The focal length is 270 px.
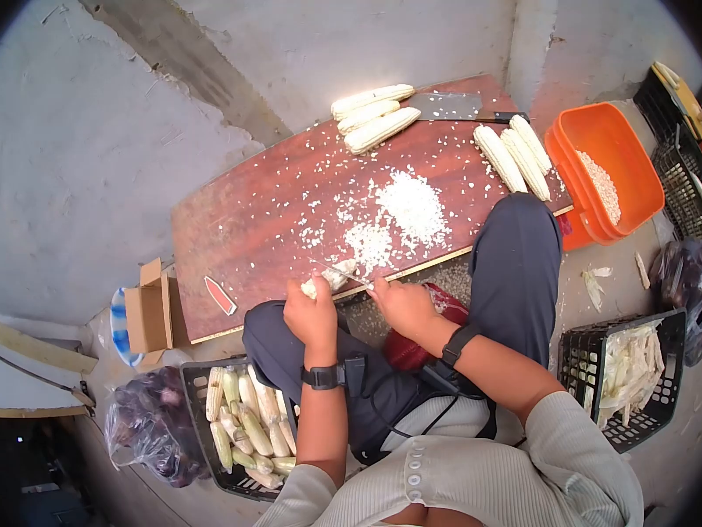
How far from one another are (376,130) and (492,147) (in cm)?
24.4

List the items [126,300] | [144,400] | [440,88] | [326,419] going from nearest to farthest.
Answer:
[326,419] < [440,88] < [144,400] < [126,300]

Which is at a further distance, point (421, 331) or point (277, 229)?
point (277, 229)

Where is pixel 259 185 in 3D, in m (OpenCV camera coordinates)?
(-0.214, -0.186, 0.591)

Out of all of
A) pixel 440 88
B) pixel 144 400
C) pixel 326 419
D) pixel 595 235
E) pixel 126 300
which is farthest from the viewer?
pixel 126 300

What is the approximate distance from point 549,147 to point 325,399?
2.260 feet

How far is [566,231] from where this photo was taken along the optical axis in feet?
1.71

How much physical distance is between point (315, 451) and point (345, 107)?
66.2 cm

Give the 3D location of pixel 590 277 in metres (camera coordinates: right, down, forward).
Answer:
(0.790, 0.042, 0.616)

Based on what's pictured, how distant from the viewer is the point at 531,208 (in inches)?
13.49

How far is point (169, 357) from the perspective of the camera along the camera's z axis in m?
0.93

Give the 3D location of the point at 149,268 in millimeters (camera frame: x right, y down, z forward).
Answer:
(-752, 16, 797)

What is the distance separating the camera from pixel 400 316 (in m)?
0.39

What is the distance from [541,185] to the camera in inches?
16.88

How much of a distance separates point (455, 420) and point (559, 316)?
601mm

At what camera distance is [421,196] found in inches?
20.11

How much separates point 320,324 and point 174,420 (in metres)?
0.78

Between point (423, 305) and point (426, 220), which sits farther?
point (426, 220)

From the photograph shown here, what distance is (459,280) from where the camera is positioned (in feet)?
2.42

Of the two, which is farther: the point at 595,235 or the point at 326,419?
the point at 595,235

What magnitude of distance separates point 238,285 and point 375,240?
1.054ft

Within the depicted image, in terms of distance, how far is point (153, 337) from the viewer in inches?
29.62

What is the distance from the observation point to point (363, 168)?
54.4 centimetres
